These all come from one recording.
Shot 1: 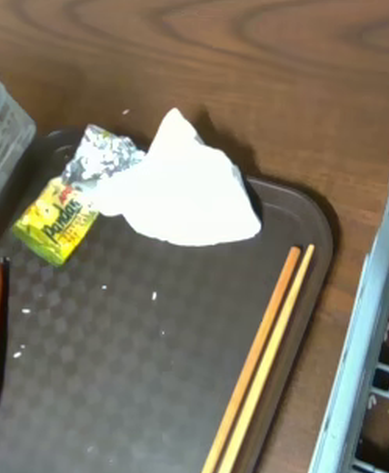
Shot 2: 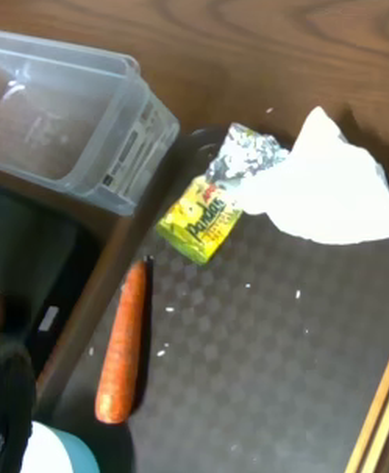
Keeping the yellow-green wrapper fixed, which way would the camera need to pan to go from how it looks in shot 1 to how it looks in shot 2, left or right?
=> left
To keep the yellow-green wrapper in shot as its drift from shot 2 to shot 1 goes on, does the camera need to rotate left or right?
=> left
